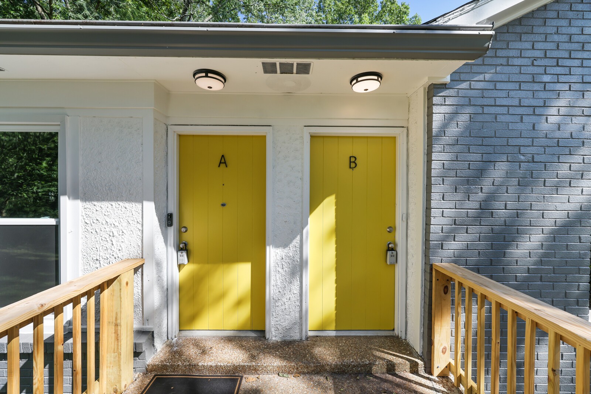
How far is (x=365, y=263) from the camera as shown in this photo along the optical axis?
264 centimetres

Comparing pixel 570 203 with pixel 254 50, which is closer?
pixel 254 50

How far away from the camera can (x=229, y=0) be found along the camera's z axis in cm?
873

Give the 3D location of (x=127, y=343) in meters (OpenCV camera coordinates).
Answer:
(-1.23, 1.07, 2.04)

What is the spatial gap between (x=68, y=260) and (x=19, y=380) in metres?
1.24

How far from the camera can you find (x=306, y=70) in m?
2.01

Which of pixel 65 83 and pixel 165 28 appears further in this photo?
pixel 65 83

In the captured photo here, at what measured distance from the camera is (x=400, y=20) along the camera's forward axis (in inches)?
513

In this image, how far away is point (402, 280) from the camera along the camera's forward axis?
2.56 meters

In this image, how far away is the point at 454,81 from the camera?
7.05 feet

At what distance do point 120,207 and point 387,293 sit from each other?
247cm

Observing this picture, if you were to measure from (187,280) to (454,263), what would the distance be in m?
2.31

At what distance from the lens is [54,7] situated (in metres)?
5.47

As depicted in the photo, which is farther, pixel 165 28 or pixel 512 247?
pixel 512 247

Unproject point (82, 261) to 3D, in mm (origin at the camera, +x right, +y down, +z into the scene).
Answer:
(-1745, 532, 2283)

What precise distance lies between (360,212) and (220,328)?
172cm

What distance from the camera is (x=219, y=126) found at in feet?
8.24

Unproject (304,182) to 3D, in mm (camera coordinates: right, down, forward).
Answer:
(85, -130, 2520)

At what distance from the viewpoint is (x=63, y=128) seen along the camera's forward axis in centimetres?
228

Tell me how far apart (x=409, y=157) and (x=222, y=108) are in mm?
1727

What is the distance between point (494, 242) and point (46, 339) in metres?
3.53
